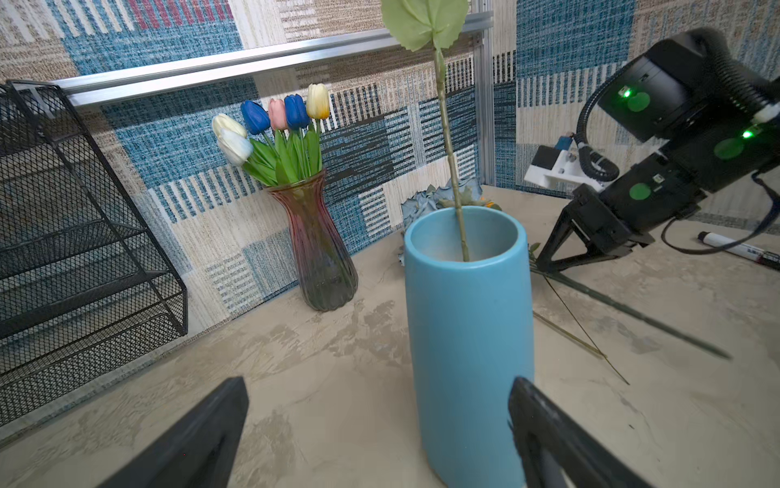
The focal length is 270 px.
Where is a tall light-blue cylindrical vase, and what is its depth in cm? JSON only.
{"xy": [469, 312], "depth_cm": 14.6}
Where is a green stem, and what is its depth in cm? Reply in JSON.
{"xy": [464, 248], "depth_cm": 19.3}
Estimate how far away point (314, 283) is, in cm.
45.2
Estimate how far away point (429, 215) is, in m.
0.19
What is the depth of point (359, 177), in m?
0.63
